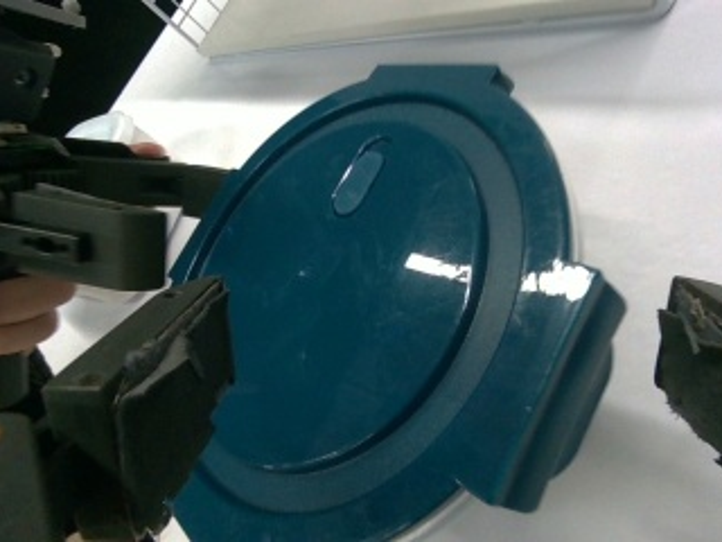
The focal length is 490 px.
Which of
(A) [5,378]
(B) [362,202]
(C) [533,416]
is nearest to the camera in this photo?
(C) [533,416]

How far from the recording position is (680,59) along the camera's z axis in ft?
0.579

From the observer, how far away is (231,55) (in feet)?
1.421

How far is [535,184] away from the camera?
0.364 ft

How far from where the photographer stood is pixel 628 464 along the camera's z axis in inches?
5.33

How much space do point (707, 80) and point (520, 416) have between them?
15.6 centimetres

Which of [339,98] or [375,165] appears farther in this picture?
[339,98]

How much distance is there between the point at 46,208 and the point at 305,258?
7.3 cm

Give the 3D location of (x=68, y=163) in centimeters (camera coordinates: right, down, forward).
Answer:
(-11.5, -4.2, 20.3)

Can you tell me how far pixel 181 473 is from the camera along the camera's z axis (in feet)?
0.250

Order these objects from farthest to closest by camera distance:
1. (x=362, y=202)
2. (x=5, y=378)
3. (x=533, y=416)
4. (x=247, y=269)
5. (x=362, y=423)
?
(x=5, y=378), (x=247, y=269), (x=362, y=202), (x=362, y=423), (x=533, y=416)

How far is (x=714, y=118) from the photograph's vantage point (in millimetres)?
160

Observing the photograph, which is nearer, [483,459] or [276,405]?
[483,459]

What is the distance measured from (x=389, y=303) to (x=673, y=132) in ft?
0.424

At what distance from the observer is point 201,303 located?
0.280 ft

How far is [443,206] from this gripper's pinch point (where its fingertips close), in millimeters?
26

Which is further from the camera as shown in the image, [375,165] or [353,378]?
[375,165]

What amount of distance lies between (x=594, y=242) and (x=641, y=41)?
9.2 cm

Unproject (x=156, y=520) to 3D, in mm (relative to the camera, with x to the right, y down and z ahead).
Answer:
(-28, 34, 70)

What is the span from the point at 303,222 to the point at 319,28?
0.762 ft

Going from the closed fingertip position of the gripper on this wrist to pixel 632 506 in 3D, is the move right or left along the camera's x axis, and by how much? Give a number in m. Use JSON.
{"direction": "right", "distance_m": 0.058}

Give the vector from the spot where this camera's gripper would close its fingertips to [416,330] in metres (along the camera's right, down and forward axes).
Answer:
(-0.005, 0.007, 0.001)

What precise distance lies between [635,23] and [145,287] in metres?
0.213

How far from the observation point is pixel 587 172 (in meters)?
0.182

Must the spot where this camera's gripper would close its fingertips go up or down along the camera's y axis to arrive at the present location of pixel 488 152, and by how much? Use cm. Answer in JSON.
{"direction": "up", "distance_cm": 3.7}

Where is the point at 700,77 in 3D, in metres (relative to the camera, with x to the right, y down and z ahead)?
(0.125, -0.071, 0.169)

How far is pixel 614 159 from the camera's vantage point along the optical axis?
177 mm
